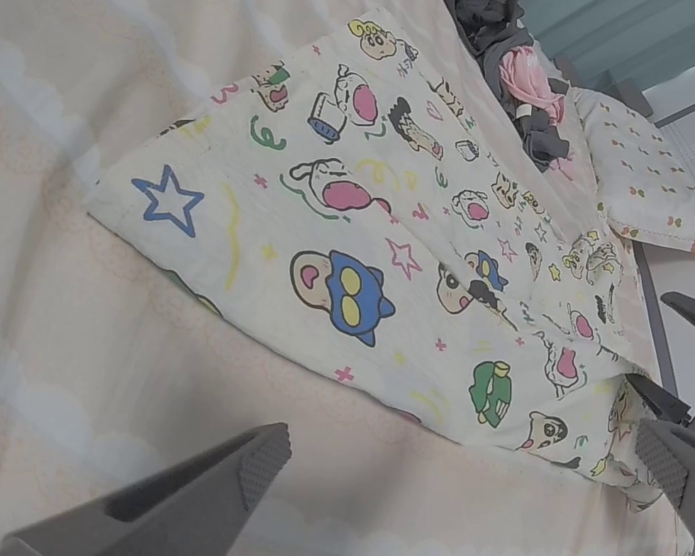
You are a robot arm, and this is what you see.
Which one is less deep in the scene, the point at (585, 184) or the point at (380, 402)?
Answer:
the point at (380, 402)
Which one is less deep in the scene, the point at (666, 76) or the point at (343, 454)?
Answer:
the point at (343, 454)
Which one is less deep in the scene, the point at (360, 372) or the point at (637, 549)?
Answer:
the point at (360, 372)
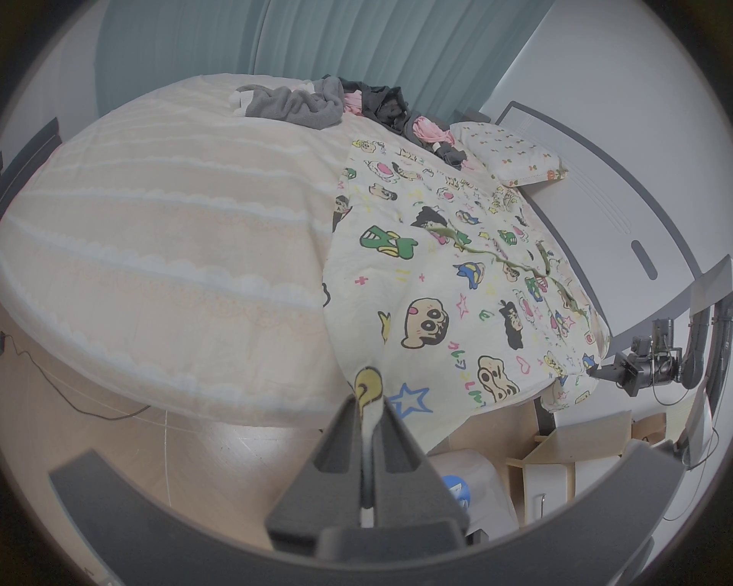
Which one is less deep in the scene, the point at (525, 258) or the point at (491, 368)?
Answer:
the point at (491, 368)
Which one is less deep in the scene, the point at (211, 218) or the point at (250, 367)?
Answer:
the point at (250, 367)
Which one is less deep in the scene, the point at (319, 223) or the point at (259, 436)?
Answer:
the point at (319, 223)
